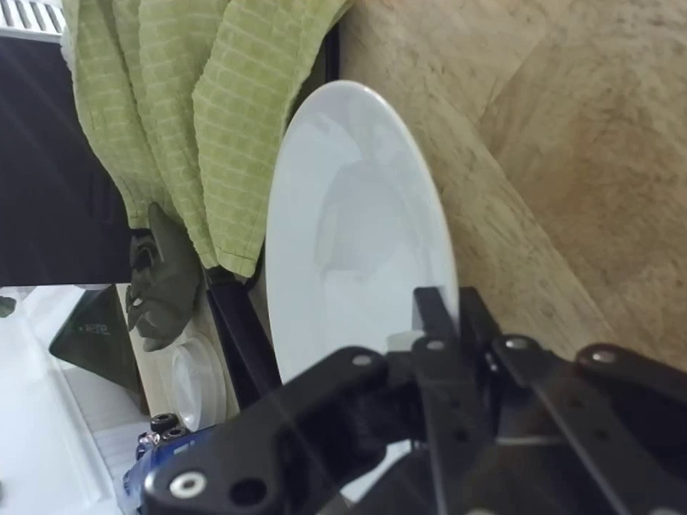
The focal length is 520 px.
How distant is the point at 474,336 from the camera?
138mm

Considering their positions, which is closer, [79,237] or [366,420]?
[366,420]

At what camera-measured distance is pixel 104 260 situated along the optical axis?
1.548 feet

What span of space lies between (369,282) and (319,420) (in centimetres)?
14.8

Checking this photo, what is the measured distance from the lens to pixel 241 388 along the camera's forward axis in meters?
0.36

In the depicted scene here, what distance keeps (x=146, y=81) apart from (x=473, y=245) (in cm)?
22.3

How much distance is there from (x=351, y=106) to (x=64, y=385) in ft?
5.12

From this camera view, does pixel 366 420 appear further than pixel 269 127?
No

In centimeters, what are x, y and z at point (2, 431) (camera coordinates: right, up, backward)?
(-81.7, -41.8, -127.0)

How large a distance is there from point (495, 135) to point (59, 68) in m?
0.31

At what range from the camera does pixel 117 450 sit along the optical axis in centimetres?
129.1

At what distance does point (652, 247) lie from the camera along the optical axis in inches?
6.12

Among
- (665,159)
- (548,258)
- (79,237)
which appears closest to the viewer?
(665,159)

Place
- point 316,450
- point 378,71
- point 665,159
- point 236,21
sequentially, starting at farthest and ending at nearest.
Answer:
point 236,21
point 378,71
point 665,159
point 316,450

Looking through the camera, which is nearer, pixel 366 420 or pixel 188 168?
pixel 366 420

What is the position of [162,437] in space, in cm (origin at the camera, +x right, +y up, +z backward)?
(-19.4, -19.3, -56.5)

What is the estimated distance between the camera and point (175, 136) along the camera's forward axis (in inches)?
12.93

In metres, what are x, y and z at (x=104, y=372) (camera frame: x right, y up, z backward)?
(-0.596, -0.287, -1.316)

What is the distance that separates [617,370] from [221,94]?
242 mm

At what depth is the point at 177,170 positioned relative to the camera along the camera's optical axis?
0.34m

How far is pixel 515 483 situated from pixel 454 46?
0.585 feet

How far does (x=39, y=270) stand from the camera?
446 millimetres

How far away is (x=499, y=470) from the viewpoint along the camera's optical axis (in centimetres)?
7.9
